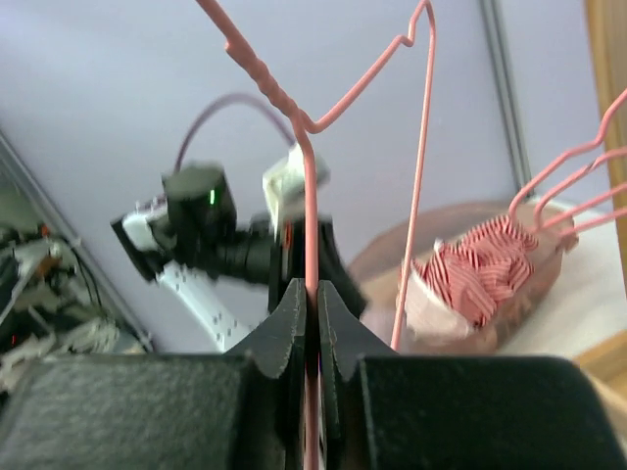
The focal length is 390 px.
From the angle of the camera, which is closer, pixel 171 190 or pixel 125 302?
pixel 171 190

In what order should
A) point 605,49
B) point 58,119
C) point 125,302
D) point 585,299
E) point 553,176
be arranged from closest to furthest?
point 605,49
point 585,299
point 58,119
point 125,302
point 553,176

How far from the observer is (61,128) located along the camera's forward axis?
718mm

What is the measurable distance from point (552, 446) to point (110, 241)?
35.50 inches

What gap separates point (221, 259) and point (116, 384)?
1.183 ft

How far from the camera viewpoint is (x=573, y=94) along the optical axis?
761mm

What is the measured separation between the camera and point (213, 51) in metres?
0.742

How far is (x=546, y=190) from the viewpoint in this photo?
0.966 m

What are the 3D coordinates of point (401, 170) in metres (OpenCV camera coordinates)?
(0.201, -0.164, 0.923)

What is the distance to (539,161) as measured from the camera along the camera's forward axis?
36.80 inches

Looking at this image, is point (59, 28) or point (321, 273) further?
point (59, 28)

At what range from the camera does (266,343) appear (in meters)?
0.087

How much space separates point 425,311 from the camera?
2.094ft

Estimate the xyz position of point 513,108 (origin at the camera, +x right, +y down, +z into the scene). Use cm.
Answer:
(47.5, -31.7, 92.0)

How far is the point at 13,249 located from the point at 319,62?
0.722 meters

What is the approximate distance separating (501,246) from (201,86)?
2.105 ft

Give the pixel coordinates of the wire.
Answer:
(310, 174)

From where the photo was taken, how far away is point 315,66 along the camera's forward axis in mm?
798
